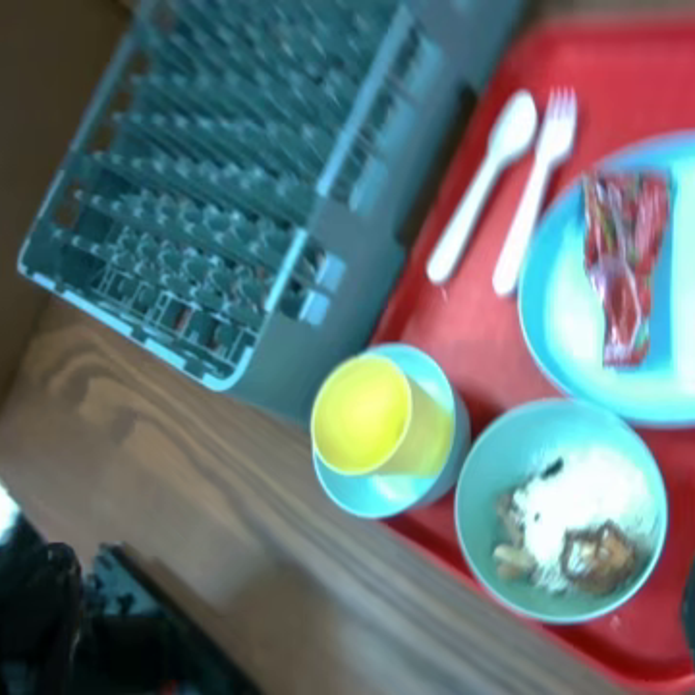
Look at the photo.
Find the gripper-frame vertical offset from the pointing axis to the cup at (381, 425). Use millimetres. down 145
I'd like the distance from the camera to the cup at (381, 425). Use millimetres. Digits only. 406
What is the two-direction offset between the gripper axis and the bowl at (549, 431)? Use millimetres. right 100, down 136
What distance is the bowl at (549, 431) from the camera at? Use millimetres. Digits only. 384
